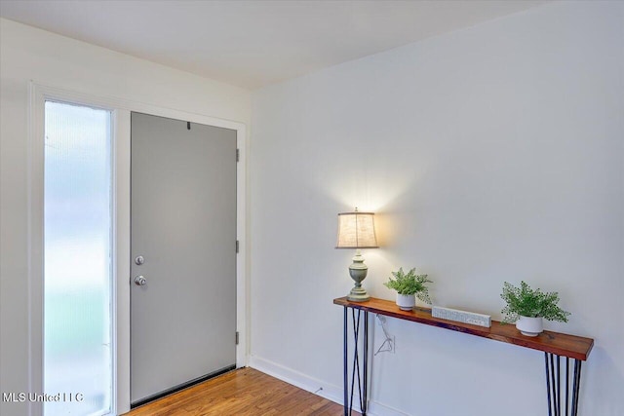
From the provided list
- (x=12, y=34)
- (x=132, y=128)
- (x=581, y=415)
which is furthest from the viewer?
(x=132, y=128)

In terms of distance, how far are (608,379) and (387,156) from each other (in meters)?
1.62

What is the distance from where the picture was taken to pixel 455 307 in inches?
85.8

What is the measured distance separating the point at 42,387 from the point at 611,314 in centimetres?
307

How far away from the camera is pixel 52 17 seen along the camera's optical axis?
207cm

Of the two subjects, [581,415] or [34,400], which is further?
[34,400]

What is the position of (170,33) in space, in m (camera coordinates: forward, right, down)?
(2.26, -0.85, -1.05)

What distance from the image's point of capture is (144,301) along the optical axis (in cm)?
270

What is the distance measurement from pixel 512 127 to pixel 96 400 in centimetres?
308

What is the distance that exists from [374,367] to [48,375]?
2.05m

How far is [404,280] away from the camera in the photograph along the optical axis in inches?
86.7

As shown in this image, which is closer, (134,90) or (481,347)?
(481,347)

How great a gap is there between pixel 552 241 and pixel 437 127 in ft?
2.90

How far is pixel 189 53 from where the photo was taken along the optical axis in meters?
2.55

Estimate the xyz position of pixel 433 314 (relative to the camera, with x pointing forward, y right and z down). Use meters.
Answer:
(2.05, 0.66, 0.58)

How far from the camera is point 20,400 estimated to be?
7.00 feet

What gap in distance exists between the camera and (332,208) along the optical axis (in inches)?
110

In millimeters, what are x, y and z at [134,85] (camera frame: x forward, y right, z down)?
(2639, -1254, -866)

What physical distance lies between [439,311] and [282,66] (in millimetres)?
2005

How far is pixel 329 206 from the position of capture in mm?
2818

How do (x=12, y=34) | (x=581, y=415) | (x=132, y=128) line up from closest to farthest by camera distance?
(x=581, y=415), (x=12, y=34), (x=132, y=128)

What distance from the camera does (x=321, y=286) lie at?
9.35 feet
